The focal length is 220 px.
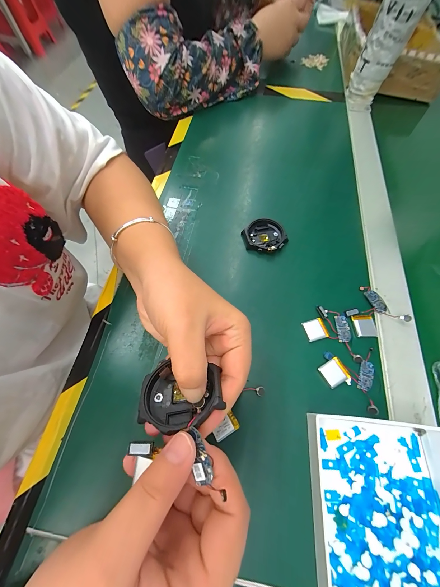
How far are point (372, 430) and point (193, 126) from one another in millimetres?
517

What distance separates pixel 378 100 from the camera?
0.45m

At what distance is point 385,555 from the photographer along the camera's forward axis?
0.522 feet

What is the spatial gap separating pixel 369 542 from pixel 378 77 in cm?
61.6

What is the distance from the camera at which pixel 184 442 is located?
113 millimetres

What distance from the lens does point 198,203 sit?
0.31 metres

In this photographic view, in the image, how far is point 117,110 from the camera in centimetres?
55.6

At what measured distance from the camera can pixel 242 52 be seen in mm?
388

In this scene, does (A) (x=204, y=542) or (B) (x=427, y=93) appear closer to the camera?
(A) (x=204, y=542)

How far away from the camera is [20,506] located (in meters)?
0.17

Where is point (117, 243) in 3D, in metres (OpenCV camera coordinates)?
(-0.094, -0.046, 0.204)

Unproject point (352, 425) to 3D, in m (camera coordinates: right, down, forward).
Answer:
(0.116, 0.116, 0.195)

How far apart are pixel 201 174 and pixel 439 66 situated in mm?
470

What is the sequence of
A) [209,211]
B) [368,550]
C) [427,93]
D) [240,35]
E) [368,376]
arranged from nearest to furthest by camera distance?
[368,550]
[368,376]
[209,211]
[240,35]
[427,93]

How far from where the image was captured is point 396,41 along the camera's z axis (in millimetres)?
347

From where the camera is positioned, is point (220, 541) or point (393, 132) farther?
point (393, 132)

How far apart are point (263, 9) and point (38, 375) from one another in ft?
2.38

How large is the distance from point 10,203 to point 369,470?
34.0 centimetres

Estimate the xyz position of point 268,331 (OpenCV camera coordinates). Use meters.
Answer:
(0.053, 0.042, 0.244)

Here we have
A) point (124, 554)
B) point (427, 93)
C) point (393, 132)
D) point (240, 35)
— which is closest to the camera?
point (124, 554)

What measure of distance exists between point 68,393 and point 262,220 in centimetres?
28.5

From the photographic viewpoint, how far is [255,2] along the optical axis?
1.590 ft

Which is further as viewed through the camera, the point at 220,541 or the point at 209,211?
the point at 209,211
